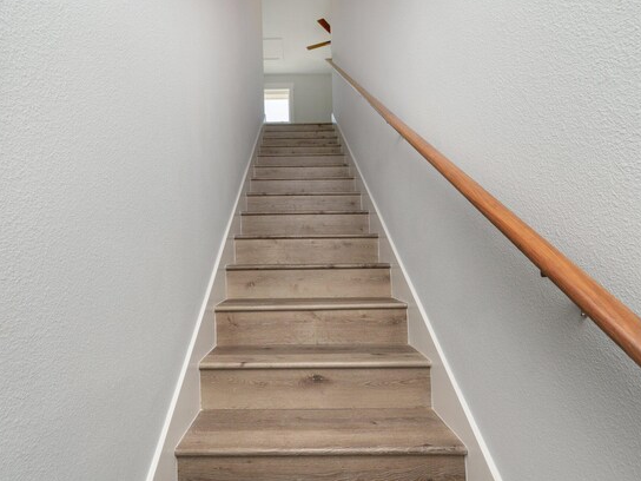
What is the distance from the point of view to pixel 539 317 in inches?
32.9

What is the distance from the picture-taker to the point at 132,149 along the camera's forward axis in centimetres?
96

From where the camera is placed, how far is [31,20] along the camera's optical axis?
1.99ft

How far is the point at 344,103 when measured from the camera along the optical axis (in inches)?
144

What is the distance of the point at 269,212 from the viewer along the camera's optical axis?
2.52 m

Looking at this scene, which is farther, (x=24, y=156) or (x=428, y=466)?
(x=428, y=466)

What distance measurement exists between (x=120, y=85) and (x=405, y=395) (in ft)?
4.23

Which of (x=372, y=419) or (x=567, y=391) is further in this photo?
(x=372, y=419)

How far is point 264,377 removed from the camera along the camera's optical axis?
1445 mm

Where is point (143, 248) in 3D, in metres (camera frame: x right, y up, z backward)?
(-0.45, -0.02, -1.02)

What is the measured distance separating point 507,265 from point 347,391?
0.77m

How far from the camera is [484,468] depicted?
1.07 metres

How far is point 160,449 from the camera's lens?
1087mm

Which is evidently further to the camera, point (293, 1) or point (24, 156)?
point (293, 1)

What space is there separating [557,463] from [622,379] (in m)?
0.27

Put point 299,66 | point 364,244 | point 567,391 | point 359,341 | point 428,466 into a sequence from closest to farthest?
point 567,391
point 428,466
point 359,341
point 364,244
point 299,66

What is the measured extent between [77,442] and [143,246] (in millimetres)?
463

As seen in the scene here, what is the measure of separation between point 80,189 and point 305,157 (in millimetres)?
2790

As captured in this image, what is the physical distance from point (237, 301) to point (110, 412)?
107cm

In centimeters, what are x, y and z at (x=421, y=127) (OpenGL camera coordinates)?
(38, 42, -153)

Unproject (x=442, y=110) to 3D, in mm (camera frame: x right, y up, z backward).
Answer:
(395, 422, -1328)

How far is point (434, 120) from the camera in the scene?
4.59ft

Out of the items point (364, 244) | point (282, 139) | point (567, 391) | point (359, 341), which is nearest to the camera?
point (567, 391)
